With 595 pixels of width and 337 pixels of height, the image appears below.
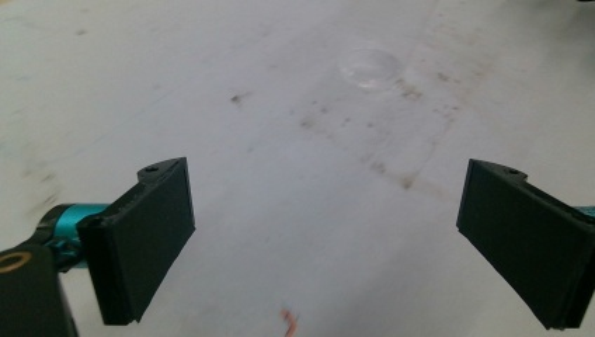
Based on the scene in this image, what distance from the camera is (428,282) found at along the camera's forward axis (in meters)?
0.137

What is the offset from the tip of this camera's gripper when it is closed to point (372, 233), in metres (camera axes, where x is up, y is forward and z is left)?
(-0.025, 0.036, -0.027)

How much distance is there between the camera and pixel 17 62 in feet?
0.727

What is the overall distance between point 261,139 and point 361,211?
72 millimetres

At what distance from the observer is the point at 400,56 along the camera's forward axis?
0.230 metres

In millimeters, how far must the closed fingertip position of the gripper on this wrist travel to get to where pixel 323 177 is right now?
55

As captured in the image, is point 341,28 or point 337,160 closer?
point 337,160

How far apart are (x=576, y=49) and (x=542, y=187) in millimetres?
152

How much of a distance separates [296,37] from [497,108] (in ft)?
0.506

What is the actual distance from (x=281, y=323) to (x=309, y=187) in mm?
68

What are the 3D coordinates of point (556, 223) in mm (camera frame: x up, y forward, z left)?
(-12, 67, -57)

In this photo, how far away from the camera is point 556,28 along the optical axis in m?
0.256

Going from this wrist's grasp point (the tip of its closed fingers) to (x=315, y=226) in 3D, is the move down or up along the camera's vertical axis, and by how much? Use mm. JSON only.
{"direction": "down", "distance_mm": 21}

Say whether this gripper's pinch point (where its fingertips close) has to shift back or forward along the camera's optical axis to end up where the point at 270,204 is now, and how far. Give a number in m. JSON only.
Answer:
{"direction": "forward", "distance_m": 0.045}

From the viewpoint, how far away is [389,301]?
132 millimetres

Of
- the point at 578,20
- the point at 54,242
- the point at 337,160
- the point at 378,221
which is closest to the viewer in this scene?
the point at 54,242

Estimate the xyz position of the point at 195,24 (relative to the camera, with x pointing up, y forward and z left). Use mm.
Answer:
(120, 251, 85)

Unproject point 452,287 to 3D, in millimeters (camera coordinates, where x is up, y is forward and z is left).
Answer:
(-53, 136, -69)

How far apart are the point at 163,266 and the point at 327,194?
9.5 cm

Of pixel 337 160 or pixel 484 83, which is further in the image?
pixel 484 83

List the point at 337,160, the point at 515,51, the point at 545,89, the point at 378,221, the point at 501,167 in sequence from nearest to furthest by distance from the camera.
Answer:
1. the point at 501,167
2. the point at 378,221
3. the point at 337,160
4. the point at 545,89
5. the point at 515,51

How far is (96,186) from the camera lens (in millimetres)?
164

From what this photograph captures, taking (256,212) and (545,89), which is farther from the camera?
(545,89)

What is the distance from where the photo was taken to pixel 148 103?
199mm

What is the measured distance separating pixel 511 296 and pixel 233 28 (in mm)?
253

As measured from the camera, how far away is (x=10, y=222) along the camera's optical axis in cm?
15.1

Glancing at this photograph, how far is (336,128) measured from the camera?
0.619 ft
